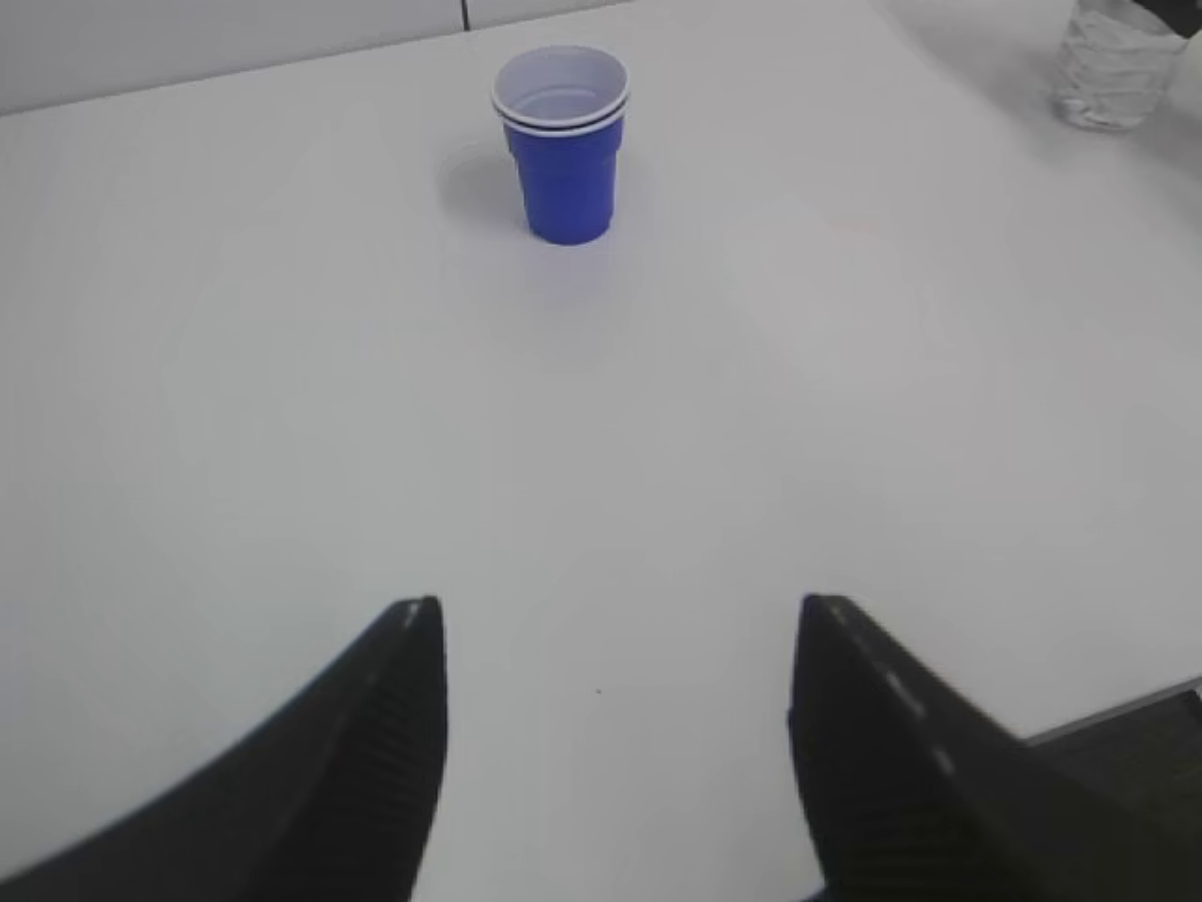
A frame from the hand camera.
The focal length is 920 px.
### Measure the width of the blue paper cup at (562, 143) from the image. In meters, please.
approximately 0.059 m

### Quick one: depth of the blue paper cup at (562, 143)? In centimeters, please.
approximately 46.7 cm

